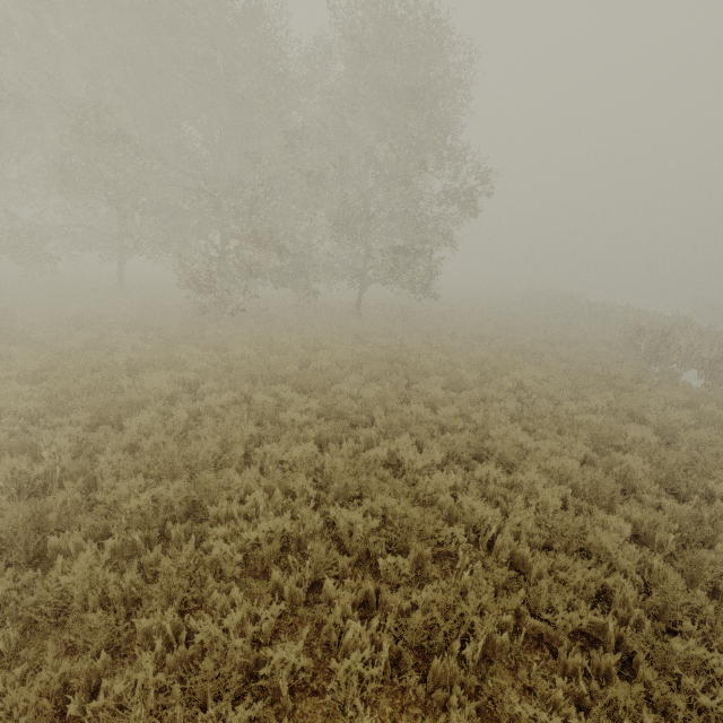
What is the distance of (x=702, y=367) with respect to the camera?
1531 centimetres

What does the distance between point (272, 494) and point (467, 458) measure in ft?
11.6

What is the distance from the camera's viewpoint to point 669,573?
418 cm

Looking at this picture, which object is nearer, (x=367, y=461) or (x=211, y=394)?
(x=367, y=461)

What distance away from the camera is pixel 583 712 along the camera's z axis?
306cm

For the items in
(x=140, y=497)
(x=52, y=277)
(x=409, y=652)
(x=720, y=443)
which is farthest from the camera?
(x=52, y=277)

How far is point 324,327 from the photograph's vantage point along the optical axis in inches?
658

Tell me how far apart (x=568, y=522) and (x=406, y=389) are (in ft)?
20.9

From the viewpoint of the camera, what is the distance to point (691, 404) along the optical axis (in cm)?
1096

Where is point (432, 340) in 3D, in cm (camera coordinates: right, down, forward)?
(316, -94, 1619)

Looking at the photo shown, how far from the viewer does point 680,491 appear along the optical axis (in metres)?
6.95

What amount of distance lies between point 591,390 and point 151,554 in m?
11.8

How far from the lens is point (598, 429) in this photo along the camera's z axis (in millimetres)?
8344

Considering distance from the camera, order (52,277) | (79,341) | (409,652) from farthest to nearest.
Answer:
(52,277) → (79,341) → (409,652)

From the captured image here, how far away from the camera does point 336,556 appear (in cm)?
456

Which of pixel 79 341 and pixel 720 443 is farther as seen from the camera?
pixel 79 341

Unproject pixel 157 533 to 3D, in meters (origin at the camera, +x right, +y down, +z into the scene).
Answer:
(-2.56, 2.16, 4.54)

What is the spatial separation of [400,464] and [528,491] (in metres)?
2.24

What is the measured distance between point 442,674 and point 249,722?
1.71 m

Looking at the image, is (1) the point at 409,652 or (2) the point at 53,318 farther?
(2) the point at 53,318

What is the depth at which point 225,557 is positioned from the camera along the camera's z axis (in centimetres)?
422

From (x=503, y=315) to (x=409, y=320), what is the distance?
29.4ft

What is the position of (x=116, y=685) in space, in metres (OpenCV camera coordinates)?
(-1.85, 2.45, 2.74)
